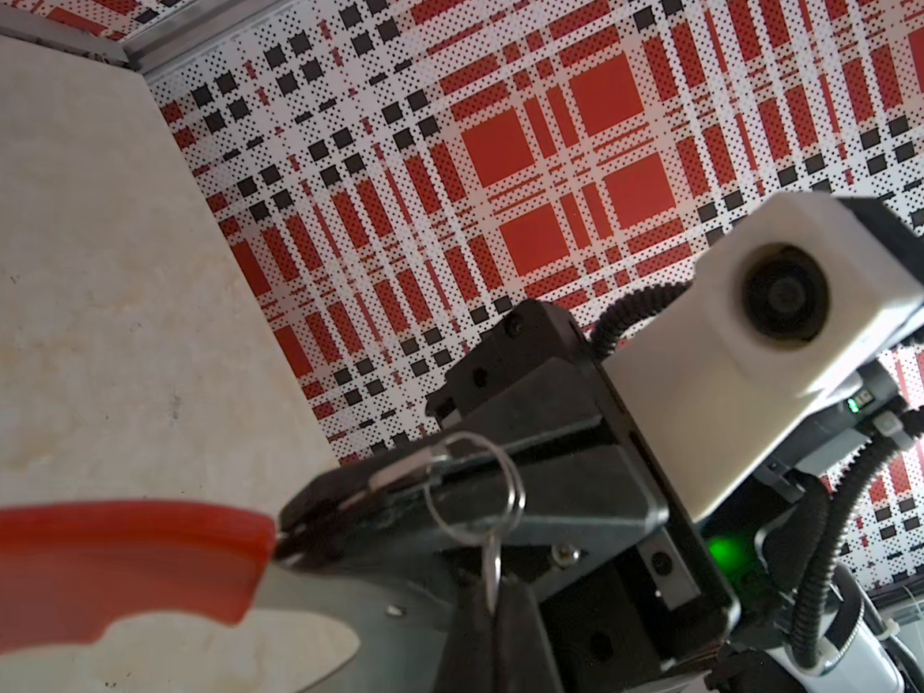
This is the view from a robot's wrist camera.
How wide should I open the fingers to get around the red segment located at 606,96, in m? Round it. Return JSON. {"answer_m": 0.07}
